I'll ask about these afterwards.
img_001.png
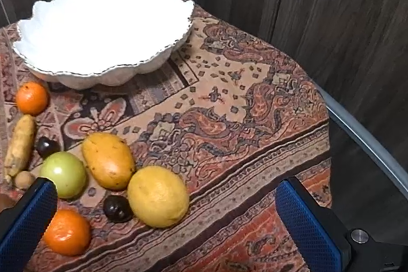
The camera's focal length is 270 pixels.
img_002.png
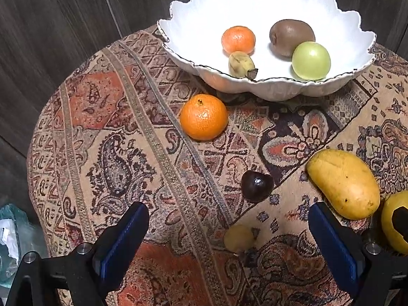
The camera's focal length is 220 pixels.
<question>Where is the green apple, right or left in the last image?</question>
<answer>right</answer>
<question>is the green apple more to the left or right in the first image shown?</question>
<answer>left</answer>
